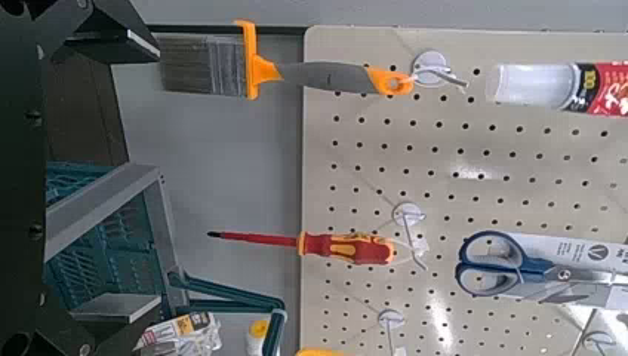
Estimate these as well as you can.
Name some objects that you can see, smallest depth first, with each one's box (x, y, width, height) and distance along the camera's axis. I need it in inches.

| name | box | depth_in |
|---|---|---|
| orange and gray paintbrush | [158, 21, 255, 78] | 11.1 |
| teal plastic basket | [44, 163, 126, 154] | 12.8 |
| red screwdriver | [207, 231, 188, 35] | 12.9 |
| white pegboard hook | [412, 50, 56, 42] | 13.3 |
| beige pegboard | [301, 27, 327, 329] | 14.7 |
| white bottle | [246, 319, 24, 37] | 15.7 |
| white pegboard hook | [392, 202, 38, 69] | 15.9 |
| blue handled scissors | [456, 231, 172, 66] | 16.8 |
| white pegboard hook | [378, 309, 28, 47] | 18.5 |

